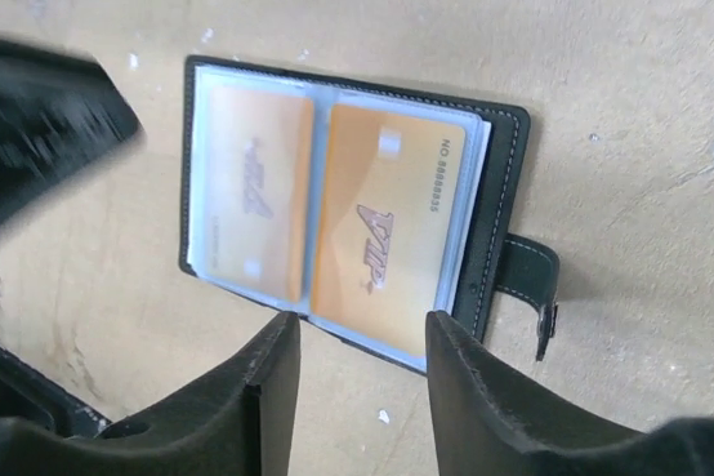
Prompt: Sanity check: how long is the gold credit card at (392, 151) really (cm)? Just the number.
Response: 8.5

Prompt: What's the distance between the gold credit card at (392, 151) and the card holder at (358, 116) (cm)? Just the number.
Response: 2.0

